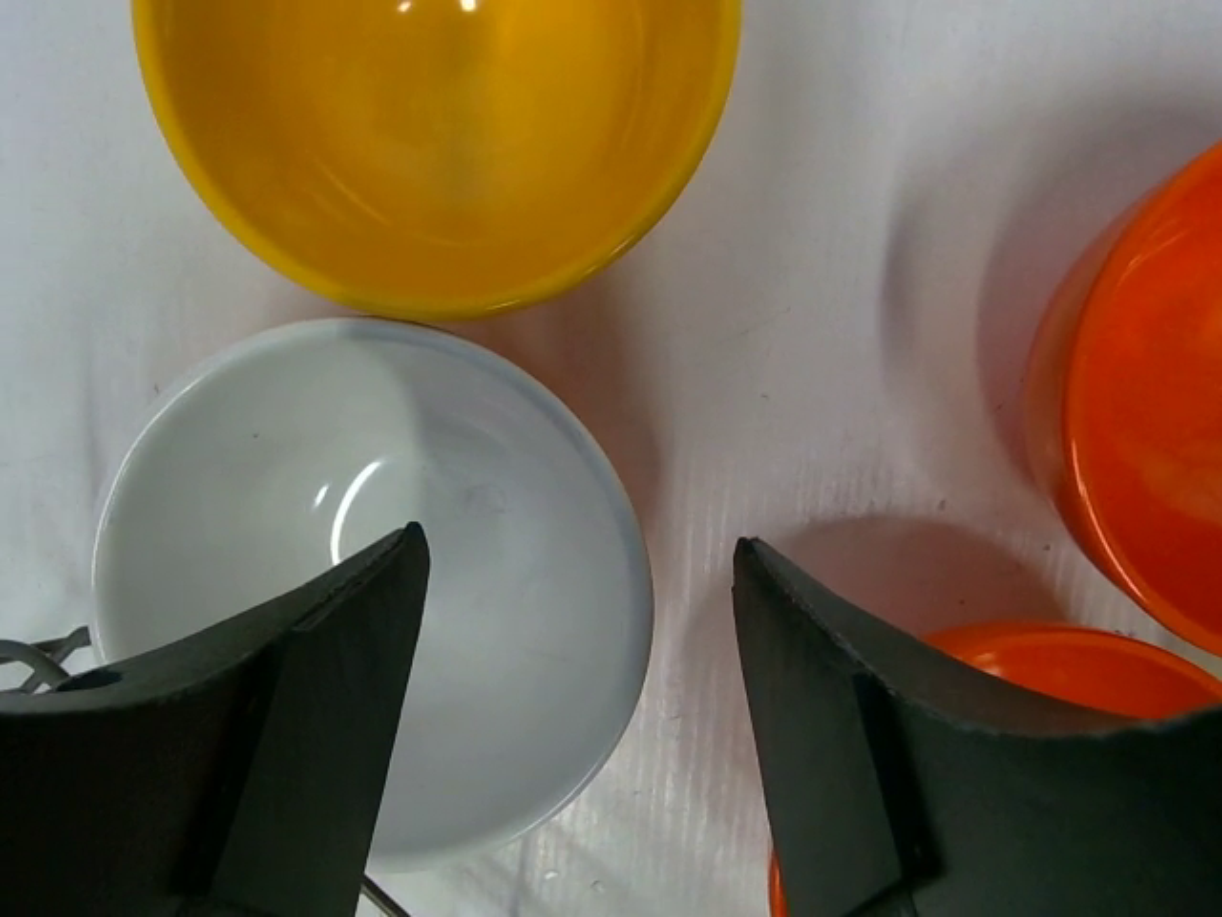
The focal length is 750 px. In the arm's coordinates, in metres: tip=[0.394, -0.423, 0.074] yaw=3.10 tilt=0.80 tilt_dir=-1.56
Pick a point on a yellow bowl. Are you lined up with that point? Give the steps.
Yellow bowl: at (422, 157)
Spot straight below the gripper: (583, 542)
Gap right in the image ≈ -0.039 m
Gap up in the image ≈ 0.084 m
Image right, in the arm's axes = (cos(yaw), sin(yaw)) = (cos(3.10), sin(3.10)) = (-0.999, 0.042)
Image up, in the arm's axes = (-sin(yaw), cos(yaw)) = (-0.042, -0.999)
Move = gap right · image right + gap up · image up = -0.039 · (-0.999, 0.042) + 0.084 · (-0.042, -0.999) = (0.035, -0.086) m
Target = tip + move = (0.394, -0.423) + (0.035, -0.086) = (0.429, -0.509) m
Distance to move = √(0.035² + (-0.086)²) = 0.093 m
Lined up (within 0.02 m)? 0.093 ≥ 0.02, so no
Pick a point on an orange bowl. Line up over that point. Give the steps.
Orange bowl: at (1127, 354)
Spot straight below the gripper: (583, 542)
Gap right in the image ≈ 0.123 m
Gap up in the image ≈ 0.042 m
Image right, in the arm's axes = (cos(yaw), sin(yaw)) = (cos(3.10), sin(3.10)) = (-0.999, 0.042)
Image up, in the arm's axes = (-sin(yaw), cos(yaw)) = (-0.042, -0.999)
Move = gap right · image right + gap up · image up = 0.123 · (-0.999, 0.042) + 0.042 · (-0.042, -0.999) = (-0.125, -0.037) m
Target = tip + move = (0.394, -0.423) + (-0.125, -0.037) = (0.269, -0.460) m
Distance to move = √((-0.125)² + (-0.037)²) = 0.130 m
Already lined up (within 0.02 m)? 0.130 ≥ 0.02, so no
